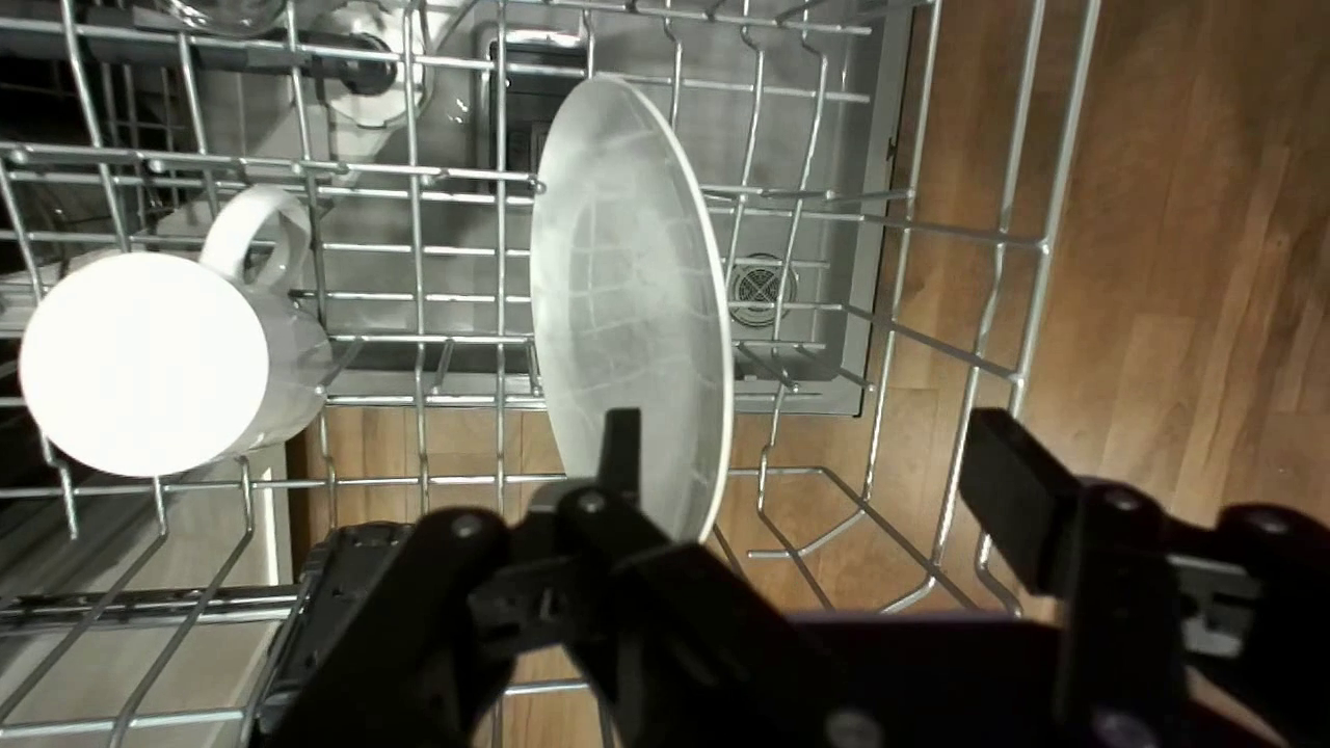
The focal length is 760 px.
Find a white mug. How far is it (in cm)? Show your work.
Location: (173, 354)
Endpoints: (140, 251), (235, 455)
Apparent size = sqrt((235 - 140)**2 + (455 - 251)**2) = 225 px
True size ~ 8.2 cm
Depth = focal length * true size / apparent size = 760 * 8.2 / 225 = 27.7 cm
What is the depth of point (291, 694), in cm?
28.2
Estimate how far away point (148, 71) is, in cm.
35.8
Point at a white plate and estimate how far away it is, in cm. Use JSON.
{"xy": [626, 258], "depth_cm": 30.2}
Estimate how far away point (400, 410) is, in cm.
101.8
